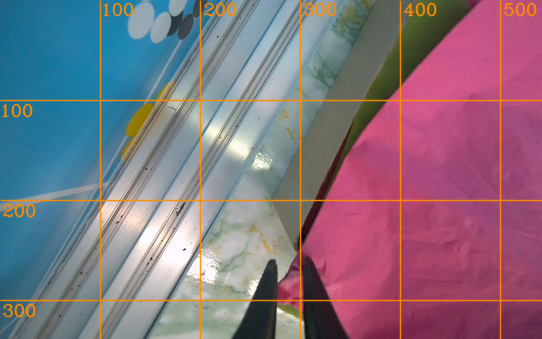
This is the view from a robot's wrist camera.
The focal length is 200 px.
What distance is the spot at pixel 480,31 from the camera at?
82 mm

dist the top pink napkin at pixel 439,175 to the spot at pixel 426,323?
62 mm

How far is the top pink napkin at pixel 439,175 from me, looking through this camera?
92 mm

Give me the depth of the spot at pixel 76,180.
133 mm

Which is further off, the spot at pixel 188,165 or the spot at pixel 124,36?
the spot at pixel 188,165

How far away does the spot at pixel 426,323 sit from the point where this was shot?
86 mm

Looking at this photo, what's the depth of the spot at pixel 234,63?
173 mm

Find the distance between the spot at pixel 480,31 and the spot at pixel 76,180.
232 mm

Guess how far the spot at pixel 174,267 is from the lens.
163 mm

